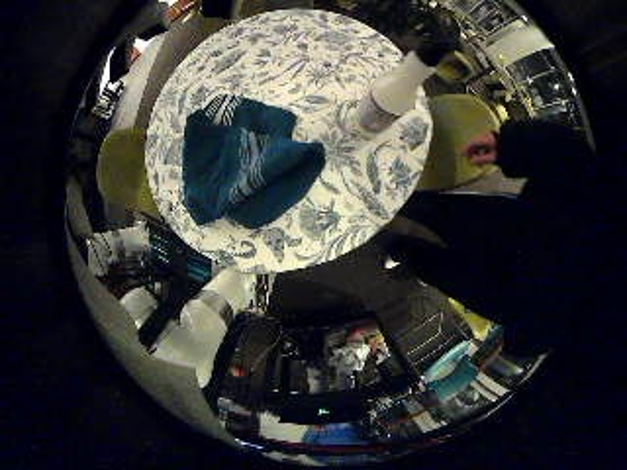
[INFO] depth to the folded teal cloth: 26.0 cm
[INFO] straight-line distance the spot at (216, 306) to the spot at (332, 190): 34.9 cm
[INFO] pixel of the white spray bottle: (392, 93)
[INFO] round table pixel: (324, 220)
